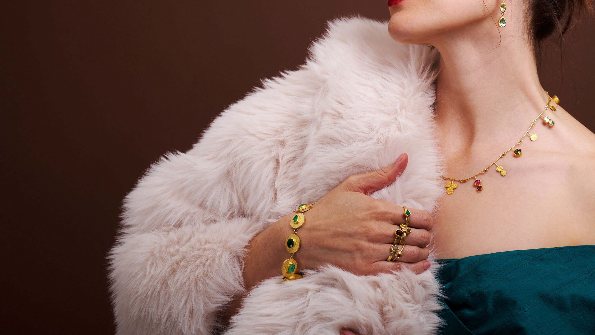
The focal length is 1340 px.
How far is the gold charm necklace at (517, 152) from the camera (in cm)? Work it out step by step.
Opposite edges: (446, 192), (559, 101)
Actual size ≈ 15.2 cm
Size in the image = √((559 - 446)² + (192 - 101)²) = 145 px
Depth = focal length × actual size / size in the image = 1340 × 15.2 / 145 = 140.5 cm
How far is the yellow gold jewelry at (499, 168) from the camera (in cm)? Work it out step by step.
Opposite edges: (446, 192), (559, 101)
Actual size ≈ 15.1 cm
Size in the image = √((559 - 446)² + (192 - 101)²) = 145 px
Depth = focal length × actual size / size in the image = 1340 × 15.1 / 145 = 139.5 cm
